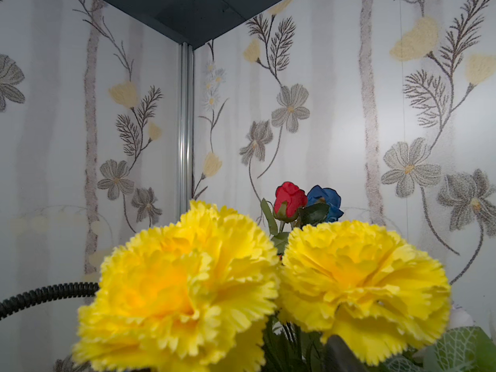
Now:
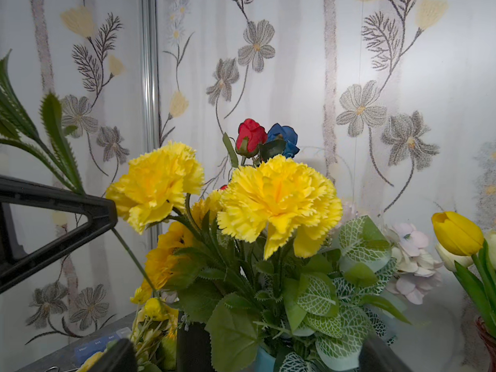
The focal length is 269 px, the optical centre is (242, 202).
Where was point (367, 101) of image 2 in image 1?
[416, 159]
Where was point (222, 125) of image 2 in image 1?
[255, 185]
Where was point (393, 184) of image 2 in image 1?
[458, 252]
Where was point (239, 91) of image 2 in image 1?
[273, 151]
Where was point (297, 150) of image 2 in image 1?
[340, 213]
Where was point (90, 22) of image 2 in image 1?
[134, 94]
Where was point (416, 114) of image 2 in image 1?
[478, 173]
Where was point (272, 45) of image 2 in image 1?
[307, 107]
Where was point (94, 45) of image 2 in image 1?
[136, 113]
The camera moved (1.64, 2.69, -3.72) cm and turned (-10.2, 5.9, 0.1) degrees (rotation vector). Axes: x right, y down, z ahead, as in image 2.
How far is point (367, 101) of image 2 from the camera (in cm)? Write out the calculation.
Same point in image 1: (416, 159)
Lens distortion: small, but non-square pixels can throw off triangulation
Depth by eye ≈ 53.5 cm
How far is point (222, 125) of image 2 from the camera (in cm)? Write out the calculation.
Same point in image 1: (255, 185)
Lens distortion: small, but non-square pixels can throw off triangulation
Depth by eye ≈ 72.6 cm
